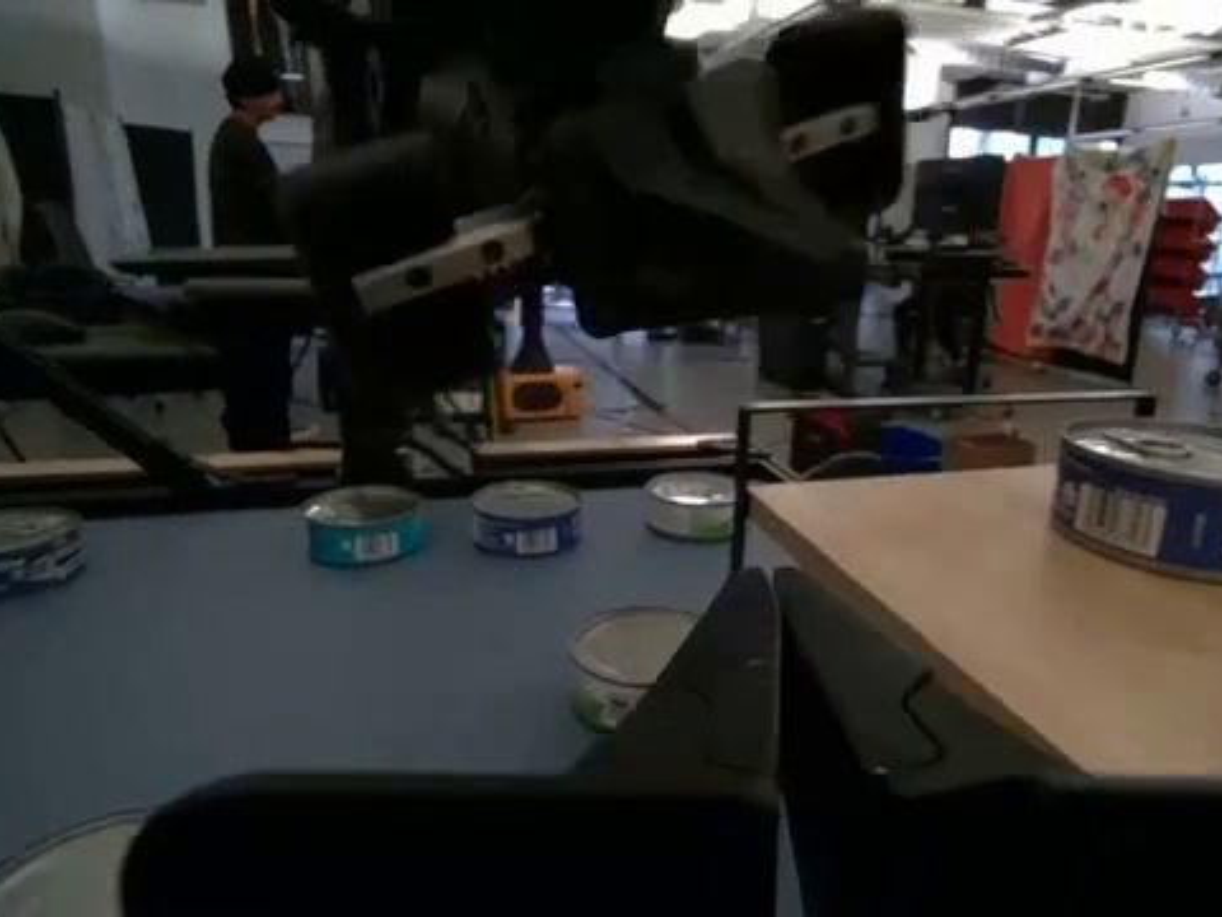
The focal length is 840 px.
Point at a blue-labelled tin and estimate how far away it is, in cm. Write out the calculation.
Location: (362, 520)
Edge pixels: (309, 527), (423, 527)
Apparent size = 423 - 309 = 114 px
Actual size ≈ 7.8 cm
Depth = focal length · actual size / apparent size = 840 · 7.8 / 114 = 57.5 cm
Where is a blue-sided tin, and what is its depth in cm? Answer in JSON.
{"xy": [1200, 500], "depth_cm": 24.8}
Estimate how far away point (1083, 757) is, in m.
0.166
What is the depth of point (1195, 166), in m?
4.533
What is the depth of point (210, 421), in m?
1.127
